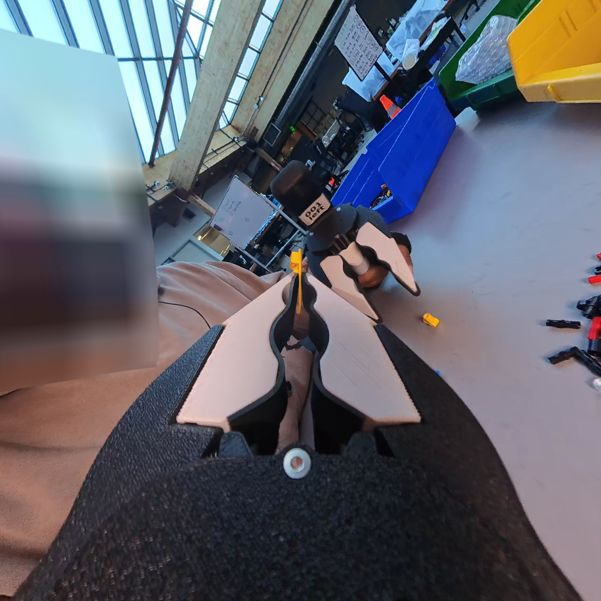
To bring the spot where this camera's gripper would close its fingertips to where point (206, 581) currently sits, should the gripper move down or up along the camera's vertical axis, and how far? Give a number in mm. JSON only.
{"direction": "down", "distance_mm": 57}

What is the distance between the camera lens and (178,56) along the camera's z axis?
4044 mm

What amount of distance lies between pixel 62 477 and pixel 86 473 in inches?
0.66

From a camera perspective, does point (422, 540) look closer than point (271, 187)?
Yes

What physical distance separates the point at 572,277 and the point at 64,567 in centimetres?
28.5

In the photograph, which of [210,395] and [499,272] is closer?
[210,395]

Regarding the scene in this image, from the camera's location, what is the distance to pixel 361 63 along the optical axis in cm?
182.0

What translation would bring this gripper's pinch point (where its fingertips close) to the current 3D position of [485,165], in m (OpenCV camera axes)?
(0.265, -0.180, 0.210)

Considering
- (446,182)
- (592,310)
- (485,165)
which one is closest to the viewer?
(592,310)

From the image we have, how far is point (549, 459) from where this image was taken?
0.14 meters

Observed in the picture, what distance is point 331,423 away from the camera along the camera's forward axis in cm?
7.3

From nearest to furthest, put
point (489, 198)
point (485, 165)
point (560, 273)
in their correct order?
point (560, 273)
point (489, 198)
point (485, 165)

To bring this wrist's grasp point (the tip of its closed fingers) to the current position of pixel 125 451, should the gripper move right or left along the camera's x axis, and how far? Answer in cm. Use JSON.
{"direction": "left", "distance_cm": 4.0}

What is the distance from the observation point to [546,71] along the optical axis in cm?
29.7

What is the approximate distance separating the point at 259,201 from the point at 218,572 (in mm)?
3400

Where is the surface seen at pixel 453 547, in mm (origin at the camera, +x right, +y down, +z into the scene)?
(25, 40, 41)

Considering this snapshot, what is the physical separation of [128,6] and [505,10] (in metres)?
5.96

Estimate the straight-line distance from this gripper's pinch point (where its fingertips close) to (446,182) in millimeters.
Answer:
410

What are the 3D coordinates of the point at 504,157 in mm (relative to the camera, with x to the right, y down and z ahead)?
(272, -190, 336)

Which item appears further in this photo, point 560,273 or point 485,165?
point 485,165

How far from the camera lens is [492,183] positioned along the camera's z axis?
0.32 meters

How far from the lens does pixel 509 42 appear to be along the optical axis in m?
0.29

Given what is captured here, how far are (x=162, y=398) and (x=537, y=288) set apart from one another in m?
0.26

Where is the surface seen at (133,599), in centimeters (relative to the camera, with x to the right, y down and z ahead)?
(-2.4, 4.3, 3.6)

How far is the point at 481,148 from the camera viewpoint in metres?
0.40

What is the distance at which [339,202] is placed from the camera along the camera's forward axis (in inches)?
24.89

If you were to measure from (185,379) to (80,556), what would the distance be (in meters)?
0.04
